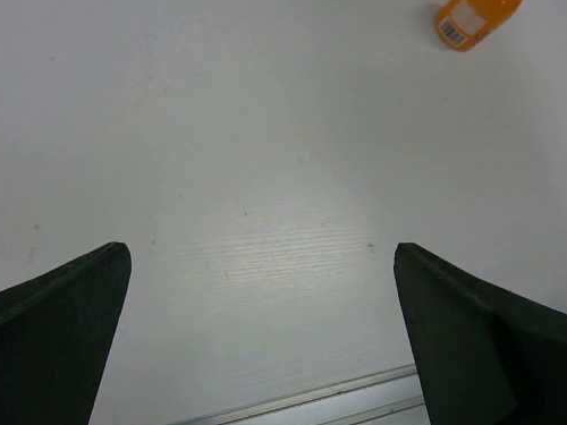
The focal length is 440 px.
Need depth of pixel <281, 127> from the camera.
17.0 inches
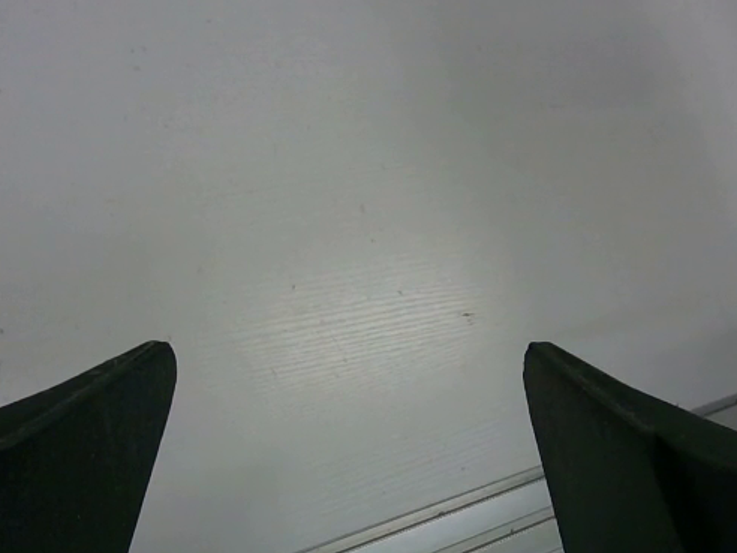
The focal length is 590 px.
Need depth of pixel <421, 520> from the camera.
14.7 inches
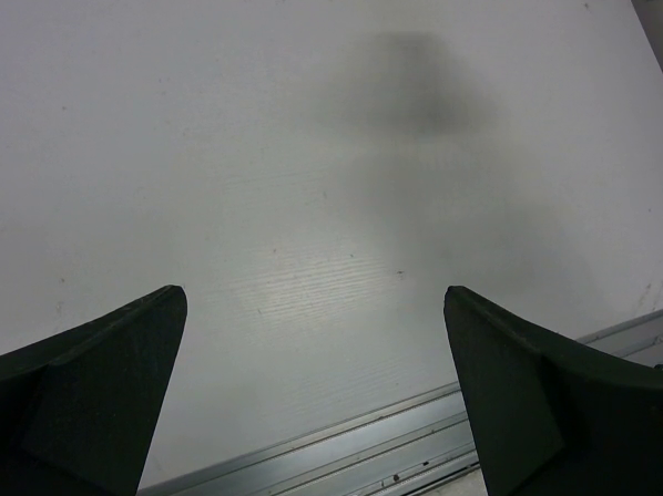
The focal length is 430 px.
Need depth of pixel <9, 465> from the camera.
2.8 inches
